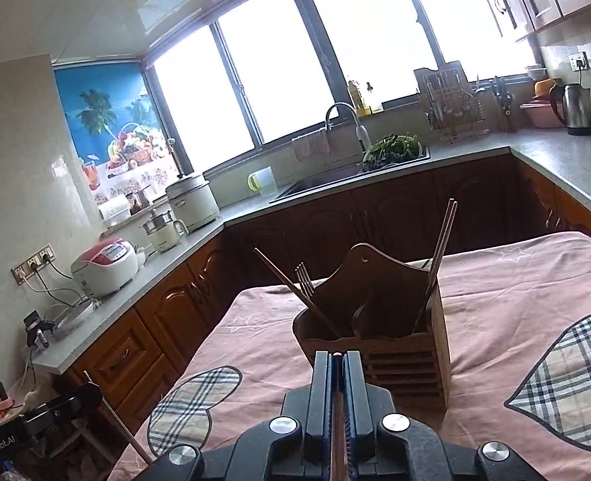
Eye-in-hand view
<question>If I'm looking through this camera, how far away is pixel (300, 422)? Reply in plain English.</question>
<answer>The distance from the camera to pixel (300, 422) is 3.1 in.</answer>
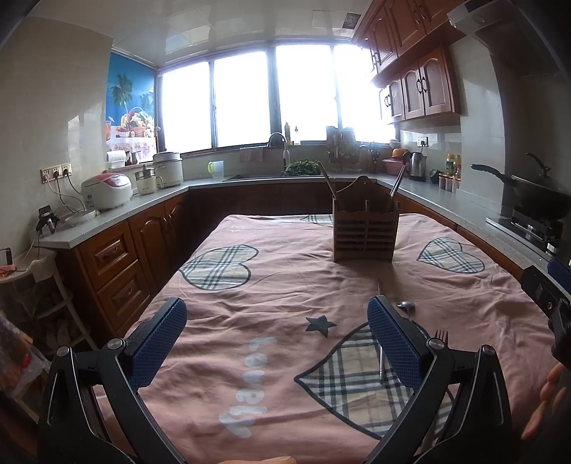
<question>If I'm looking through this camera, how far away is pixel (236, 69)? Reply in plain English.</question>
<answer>The distance from the camera to pixel (236, 69) is 73.5 in.</answer>
